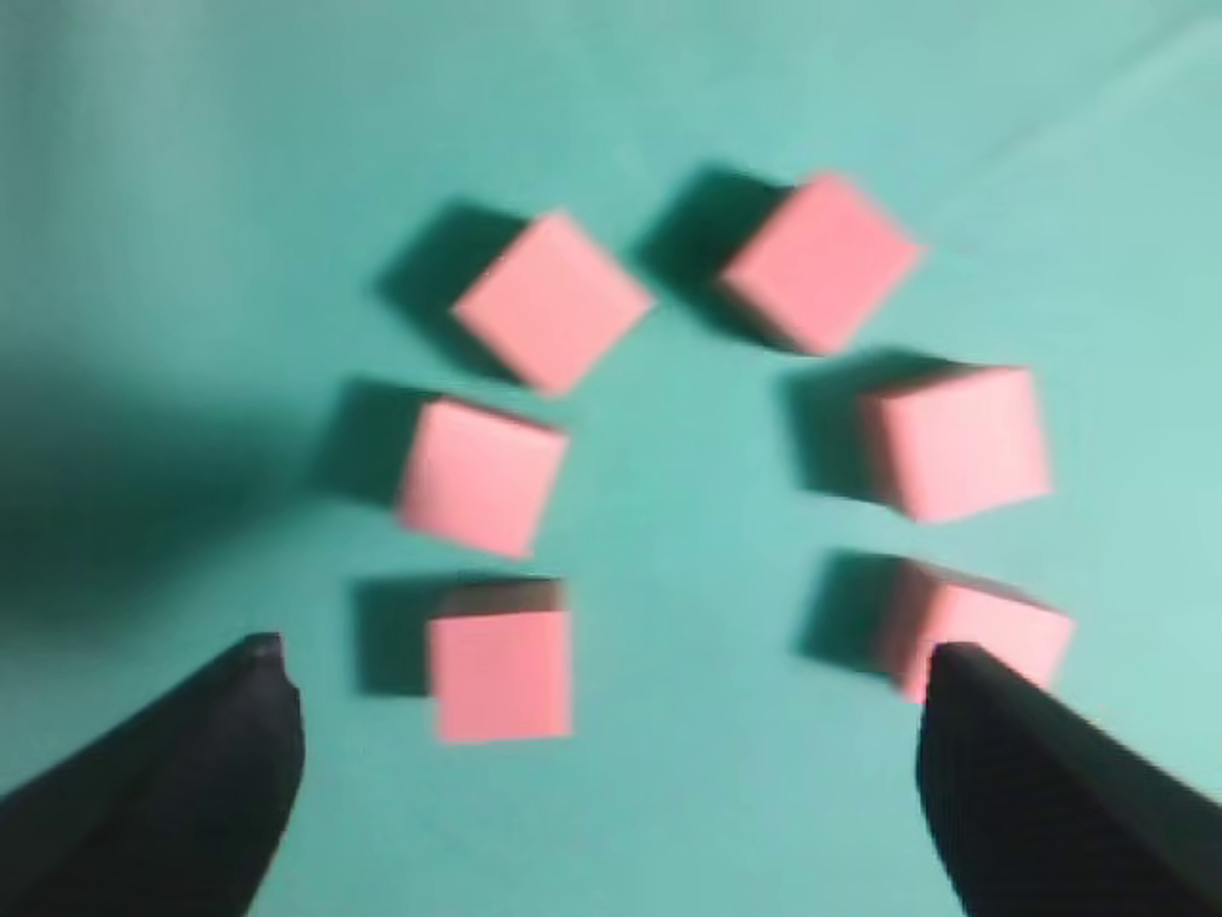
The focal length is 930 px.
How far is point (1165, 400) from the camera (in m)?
0.257
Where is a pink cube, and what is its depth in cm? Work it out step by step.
Location: (554, 300)
Endpoints: (500, 358), (603, 252)
Span in the image = sqrt((603 - 500)**2 + (358 - 252)**2) = 148 px
True span ~ 3.3 cm
Depth = focal length * true span / span in the image = 930 * 3.3 / 148 = 20.7 cm
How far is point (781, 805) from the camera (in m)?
0.260
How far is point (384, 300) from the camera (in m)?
0.236
